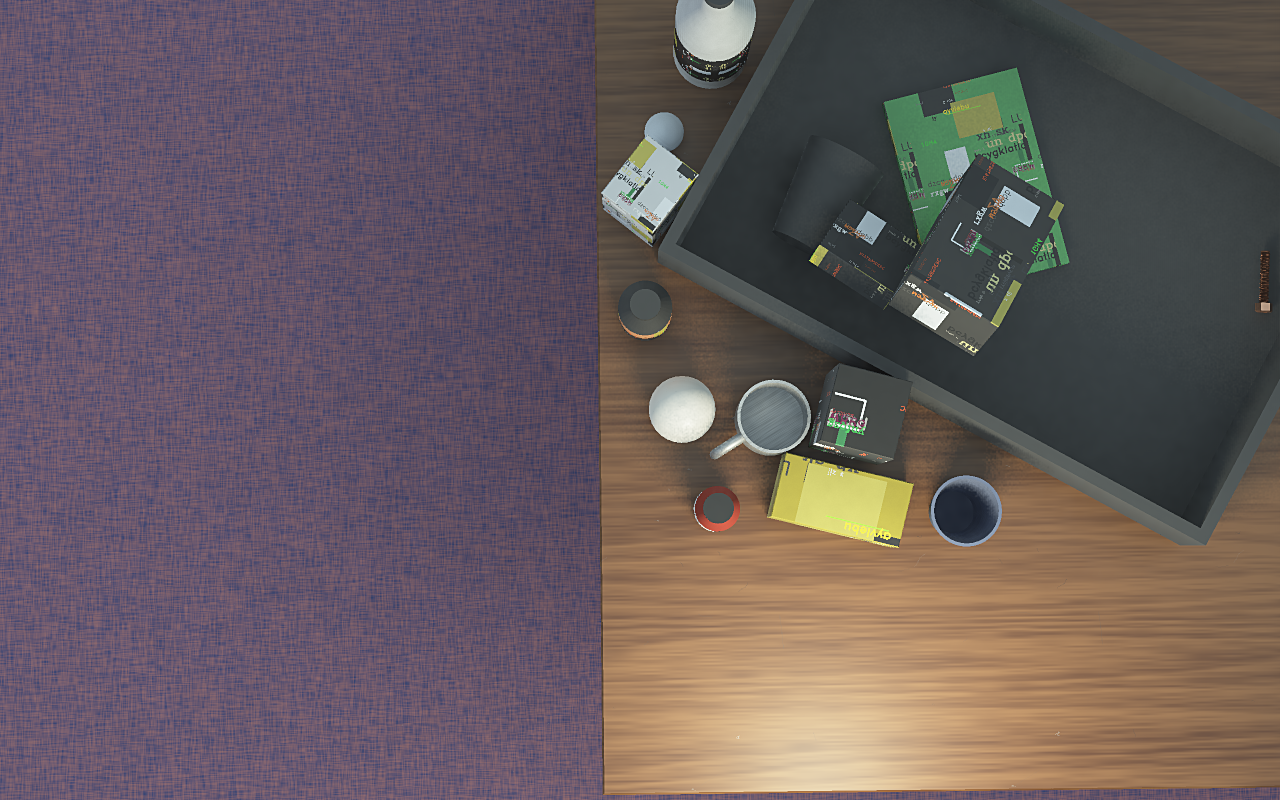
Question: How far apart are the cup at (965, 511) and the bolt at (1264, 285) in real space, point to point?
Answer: Approx. 0.38 m

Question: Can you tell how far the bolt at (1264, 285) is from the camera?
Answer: Approx. 2.59 m

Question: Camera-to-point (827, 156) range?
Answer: Approx. 2.52 m

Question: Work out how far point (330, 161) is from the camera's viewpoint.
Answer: Approx. 3.39 m

